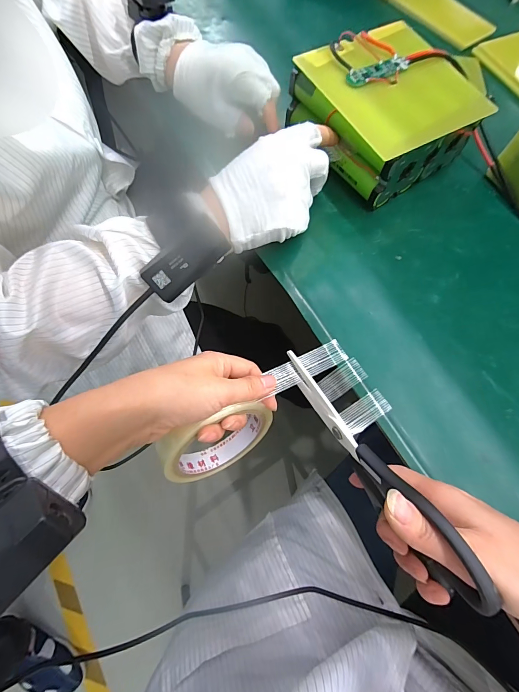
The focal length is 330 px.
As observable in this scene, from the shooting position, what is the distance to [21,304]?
0.249 m

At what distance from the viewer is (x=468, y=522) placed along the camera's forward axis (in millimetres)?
179

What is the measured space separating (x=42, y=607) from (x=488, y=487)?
95.7cm

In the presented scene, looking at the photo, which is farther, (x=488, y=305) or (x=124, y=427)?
(x=488, y=305)

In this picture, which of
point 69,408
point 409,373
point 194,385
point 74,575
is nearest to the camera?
point 69,408

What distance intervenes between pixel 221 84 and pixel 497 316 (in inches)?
13.45

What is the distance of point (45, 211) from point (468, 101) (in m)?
0.405

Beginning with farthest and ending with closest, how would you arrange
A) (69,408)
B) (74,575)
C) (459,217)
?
(74,575), (459,217), (69,408)

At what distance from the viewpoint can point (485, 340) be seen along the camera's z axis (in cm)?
28.7

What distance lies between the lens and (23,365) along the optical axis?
256 mm

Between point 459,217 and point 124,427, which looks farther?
point 459,217

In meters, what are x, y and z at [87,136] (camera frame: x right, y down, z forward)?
(-0.187, -0.228, 0.358)

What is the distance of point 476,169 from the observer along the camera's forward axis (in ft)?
1.175

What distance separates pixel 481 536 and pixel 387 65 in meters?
0.377

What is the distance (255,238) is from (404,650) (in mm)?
380

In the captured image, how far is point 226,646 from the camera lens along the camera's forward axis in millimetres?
319

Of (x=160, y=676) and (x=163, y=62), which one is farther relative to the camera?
(x=163, y=62)

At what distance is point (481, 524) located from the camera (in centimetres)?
17.5

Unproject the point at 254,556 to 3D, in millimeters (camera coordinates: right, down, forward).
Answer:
(-6, 248, 386)

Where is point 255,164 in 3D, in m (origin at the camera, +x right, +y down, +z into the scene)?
(-0.004, -0.152, 0.276)

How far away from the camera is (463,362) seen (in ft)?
0.908

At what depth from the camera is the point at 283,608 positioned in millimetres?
338

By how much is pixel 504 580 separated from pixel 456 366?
160 mm
